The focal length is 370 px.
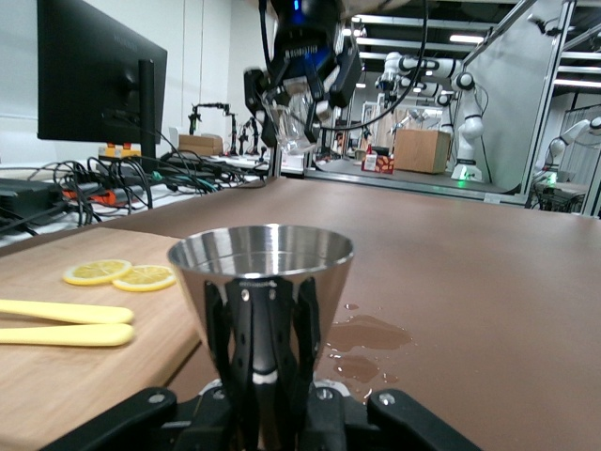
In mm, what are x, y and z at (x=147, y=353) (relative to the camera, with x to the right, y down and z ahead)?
(-102, 81, 235)

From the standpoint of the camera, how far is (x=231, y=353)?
8.3cm

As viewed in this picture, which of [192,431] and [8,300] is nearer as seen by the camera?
[192,431]

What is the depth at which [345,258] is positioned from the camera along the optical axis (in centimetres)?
8.7

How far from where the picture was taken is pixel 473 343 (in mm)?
325

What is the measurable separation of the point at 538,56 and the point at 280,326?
2.475m

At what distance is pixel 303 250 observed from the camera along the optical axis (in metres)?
0.104

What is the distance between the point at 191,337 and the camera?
26.6 cm

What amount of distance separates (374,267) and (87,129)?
790 millimetres

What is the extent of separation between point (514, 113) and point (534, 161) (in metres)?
0.514

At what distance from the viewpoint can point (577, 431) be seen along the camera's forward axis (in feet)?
0.754

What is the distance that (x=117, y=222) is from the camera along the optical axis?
0.585 metres

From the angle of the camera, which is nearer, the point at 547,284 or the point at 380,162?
the point at 547,284

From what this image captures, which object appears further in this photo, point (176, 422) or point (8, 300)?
point (8, 300)

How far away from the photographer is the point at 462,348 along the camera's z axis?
0.315 meters

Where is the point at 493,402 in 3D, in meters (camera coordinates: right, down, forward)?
(0.131, 0.119, 0.248)
